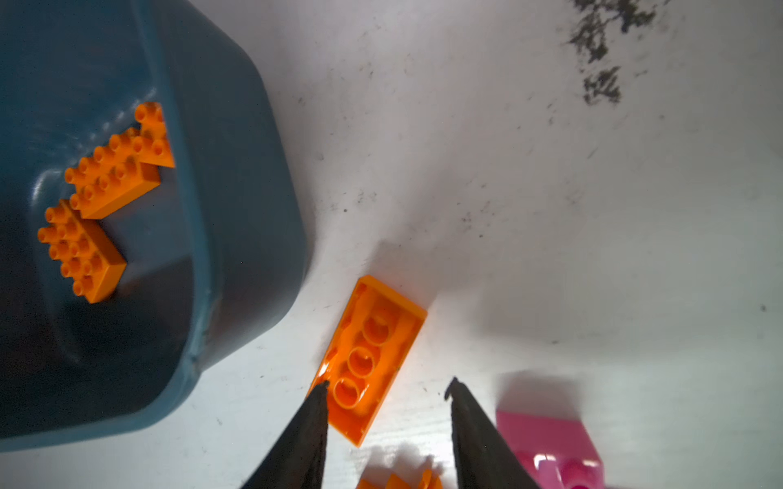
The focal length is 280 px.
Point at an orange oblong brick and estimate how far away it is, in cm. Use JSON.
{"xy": [381, 321], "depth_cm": 11.4}
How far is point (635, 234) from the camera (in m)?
0.10
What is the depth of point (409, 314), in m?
0.11
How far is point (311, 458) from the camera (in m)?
0.07
